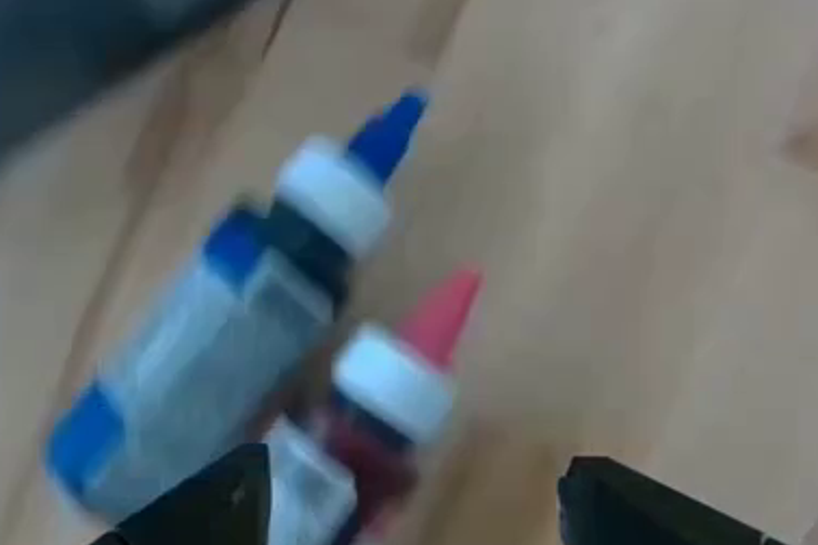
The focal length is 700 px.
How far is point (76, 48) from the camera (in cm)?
17.5
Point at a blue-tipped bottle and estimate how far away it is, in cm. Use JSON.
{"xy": [167, 405], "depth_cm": 15.0}
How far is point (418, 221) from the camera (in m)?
0.182
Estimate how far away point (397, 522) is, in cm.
17.8
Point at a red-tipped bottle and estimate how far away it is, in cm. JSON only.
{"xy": [340, 448], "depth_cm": 14.8}
